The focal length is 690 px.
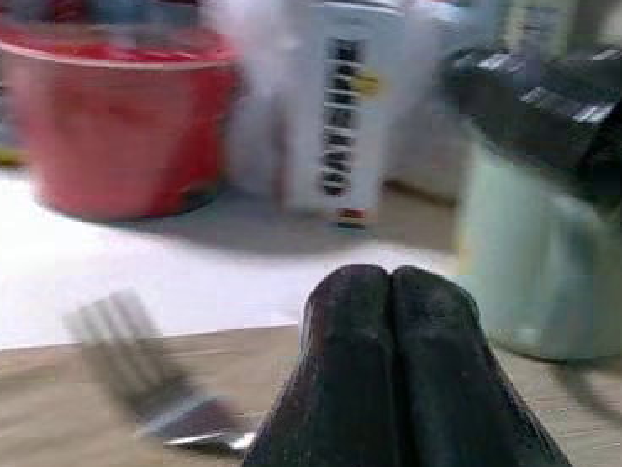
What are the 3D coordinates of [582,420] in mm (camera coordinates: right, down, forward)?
(94, 65, 231)

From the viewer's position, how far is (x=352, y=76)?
324 millimetres

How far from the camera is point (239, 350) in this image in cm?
25.5

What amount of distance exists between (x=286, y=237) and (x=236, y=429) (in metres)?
0.150

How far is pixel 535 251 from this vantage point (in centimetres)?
23.8

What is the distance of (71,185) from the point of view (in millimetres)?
348

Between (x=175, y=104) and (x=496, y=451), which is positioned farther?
(x=175, y=104)

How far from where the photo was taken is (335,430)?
0.061 metres

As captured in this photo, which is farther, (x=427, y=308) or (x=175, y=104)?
(x=175, y=104)

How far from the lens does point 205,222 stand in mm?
362

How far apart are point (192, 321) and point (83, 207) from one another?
117mm

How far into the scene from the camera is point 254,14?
323 mm

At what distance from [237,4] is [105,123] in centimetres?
8.5

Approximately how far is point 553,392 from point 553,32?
0.235m

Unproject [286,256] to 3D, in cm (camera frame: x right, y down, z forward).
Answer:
(-1.2, 1.1, 33.2)

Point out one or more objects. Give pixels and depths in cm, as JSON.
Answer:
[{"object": "pale green cup", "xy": [543, 267], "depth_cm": 23.6}]

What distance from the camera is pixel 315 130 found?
34.0 cm
